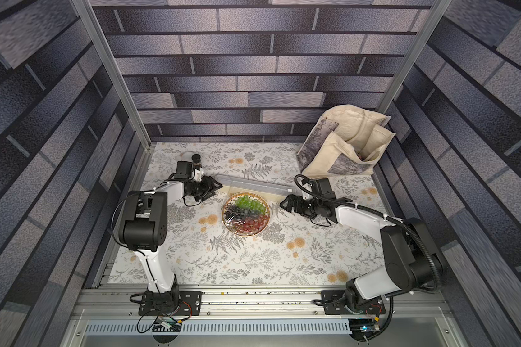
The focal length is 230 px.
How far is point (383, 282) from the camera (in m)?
0.548
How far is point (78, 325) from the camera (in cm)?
72.0
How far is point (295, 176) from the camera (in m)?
0.802
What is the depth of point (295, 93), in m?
1.050
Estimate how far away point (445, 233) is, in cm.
75.6
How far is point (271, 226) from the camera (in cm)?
93.5
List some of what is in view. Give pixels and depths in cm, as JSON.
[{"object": "aluminium front rail frame", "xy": [284, 317], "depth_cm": 74.4}, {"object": "beige canvas tote bag", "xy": [346, 140], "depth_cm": 109.1}]
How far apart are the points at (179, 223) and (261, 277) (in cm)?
39.2
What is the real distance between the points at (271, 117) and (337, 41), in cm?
43.0
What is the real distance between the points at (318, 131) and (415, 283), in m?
0.647
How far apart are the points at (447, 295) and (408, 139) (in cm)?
56.4
